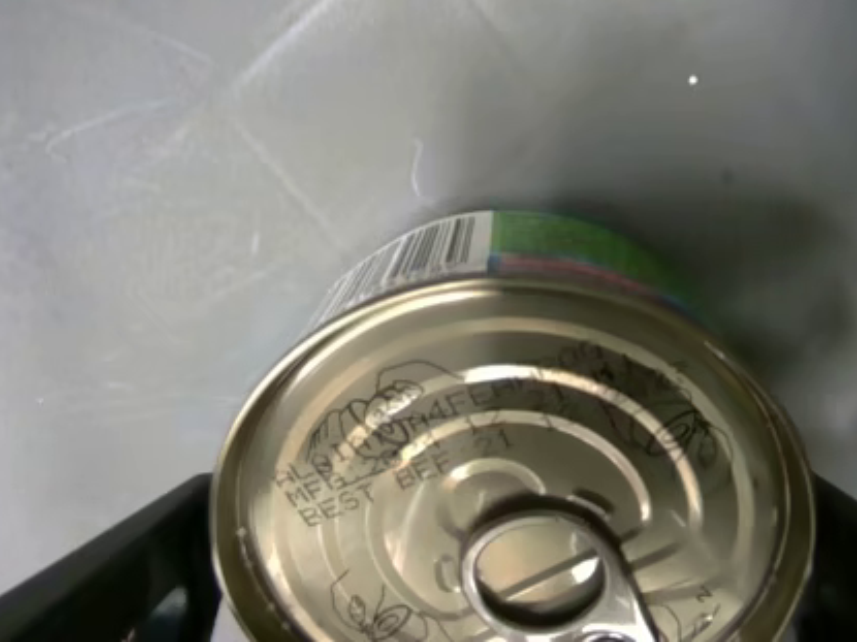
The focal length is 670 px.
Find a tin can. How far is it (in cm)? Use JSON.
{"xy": [509, 382], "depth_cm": 7.0}
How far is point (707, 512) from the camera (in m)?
0.073
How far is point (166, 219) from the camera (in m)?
0.103
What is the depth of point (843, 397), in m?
0.113
